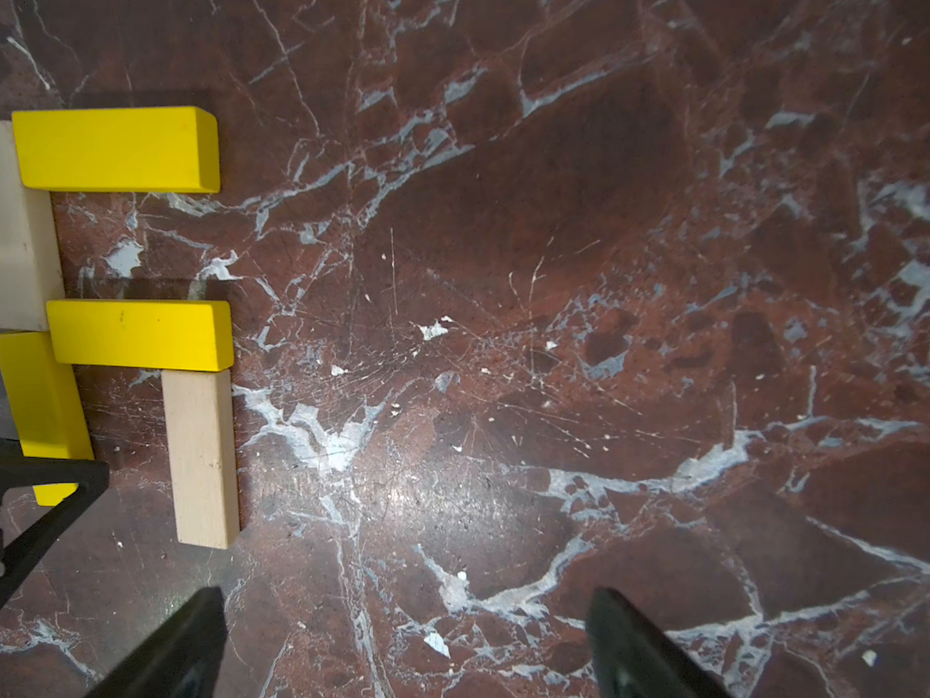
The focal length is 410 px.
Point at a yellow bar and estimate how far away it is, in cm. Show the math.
Position in the image: (150, 334)
Opposite edges: (51, 334), (232, 336)
Span in the image = sqrt((232 - 51)**2 + (336 - 334)**2) = 181 px
True span ~ 9.3 cm
Depth = focal length * true span / span in the image = 410 * 9.3 / 181 = 21.1 cm
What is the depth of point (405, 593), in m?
0.22
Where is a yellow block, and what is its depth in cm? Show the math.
Position in the image: (145, 148)
Opposite edges: (17, 154), (218, 149)
Span in the image = sqrt((218 - 17)**2 + (154 - 149)**2) = 201 px
True span ~ 9.4 cm
Depth = focal length * true span / span in the image = 410 * 9.4 / 201 = 19.2 cm
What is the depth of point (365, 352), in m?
0.20
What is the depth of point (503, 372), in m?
0.19
